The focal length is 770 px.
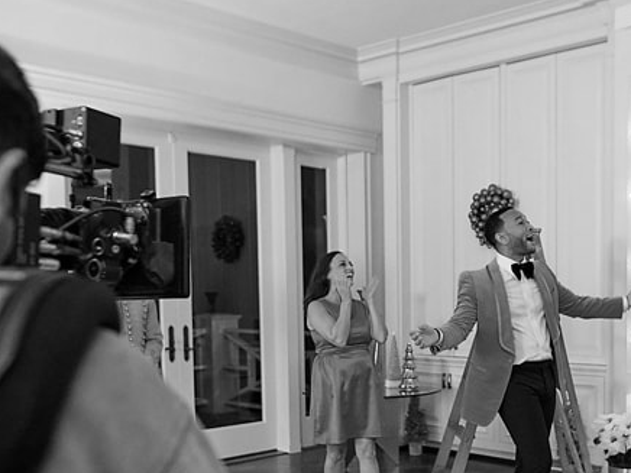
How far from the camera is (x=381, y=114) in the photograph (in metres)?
5.85

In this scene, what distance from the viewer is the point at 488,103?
491 centimetres

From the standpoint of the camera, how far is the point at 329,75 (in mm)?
5581

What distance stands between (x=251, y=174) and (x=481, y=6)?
1875mm

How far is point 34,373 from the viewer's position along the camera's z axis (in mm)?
610

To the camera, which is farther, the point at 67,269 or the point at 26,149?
the point at 67,269

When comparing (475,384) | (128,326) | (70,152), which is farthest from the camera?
(128,326)

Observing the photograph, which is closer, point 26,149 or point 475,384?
point 26,149

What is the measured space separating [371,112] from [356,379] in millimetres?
2720

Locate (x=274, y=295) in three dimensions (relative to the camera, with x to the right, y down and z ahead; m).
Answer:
(-0.27, 0.41, 5.35)

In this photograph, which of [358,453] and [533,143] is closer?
[358,453]

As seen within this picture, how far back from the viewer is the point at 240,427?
521cm

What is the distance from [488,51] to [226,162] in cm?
185

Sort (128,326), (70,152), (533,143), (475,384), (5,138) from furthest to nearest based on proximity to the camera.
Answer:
1. (533,143)
2. (128,326)
3. (475,384)
4. (70,152)
5. (5,138)

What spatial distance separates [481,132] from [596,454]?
216cm

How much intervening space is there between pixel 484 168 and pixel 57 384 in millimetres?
4522

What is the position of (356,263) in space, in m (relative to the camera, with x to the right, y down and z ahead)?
(0.31, 0.20, 5.71)

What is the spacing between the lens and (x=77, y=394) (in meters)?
0.63

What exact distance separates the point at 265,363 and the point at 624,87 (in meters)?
2.95

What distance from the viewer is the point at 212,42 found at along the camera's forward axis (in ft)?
16.4

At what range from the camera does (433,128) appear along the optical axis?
5251 millimetres

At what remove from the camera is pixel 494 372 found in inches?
123

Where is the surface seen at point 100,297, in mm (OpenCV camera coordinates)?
(-176, 52, 682)
